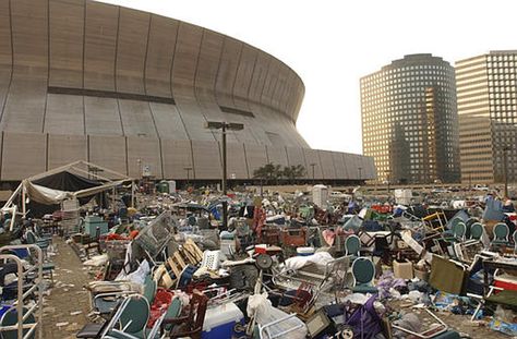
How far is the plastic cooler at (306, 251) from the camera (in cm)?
793.0
